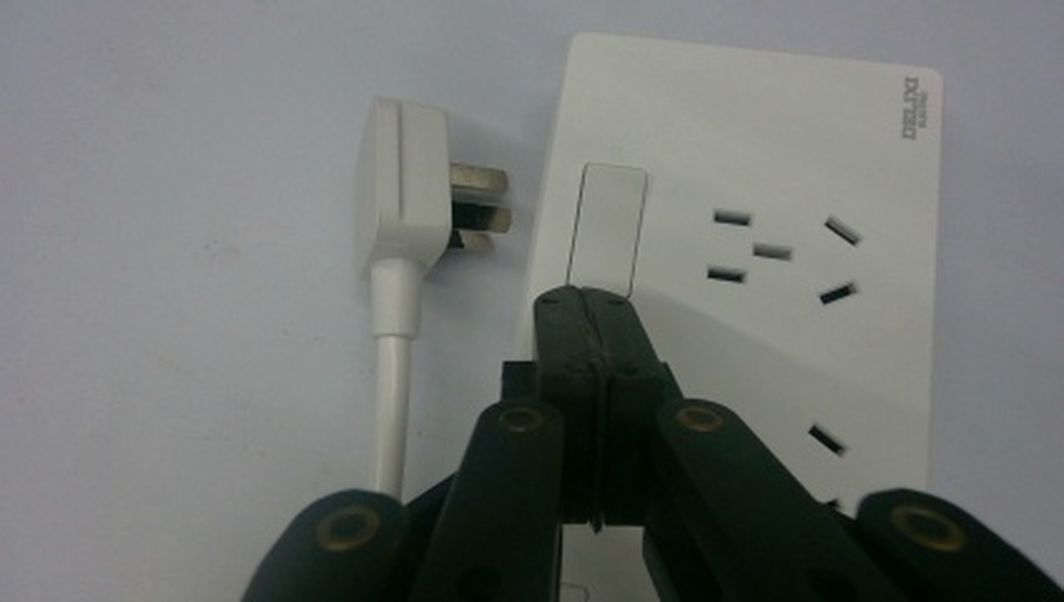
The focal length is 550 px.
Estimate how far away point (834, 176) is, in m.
0.117
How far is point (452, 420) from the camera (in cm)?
13.7
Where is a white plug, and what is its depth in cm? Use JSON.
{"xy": [412, 221], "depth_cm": 11.2}
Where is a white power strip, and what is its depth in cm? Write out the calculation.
Position in the image: (741, 204)
Opposite edges: (532, 253), (931, 294)
Size in the image = sqrt((931 - 532)^2 + (294 - 253)^2) = 401 px
Real size ≈ 8.3 cm
Depth = focal length * real size / size in the image = 550 * 8.3 / 401 = 11.4 cm
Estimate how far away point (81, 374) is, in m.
0.148
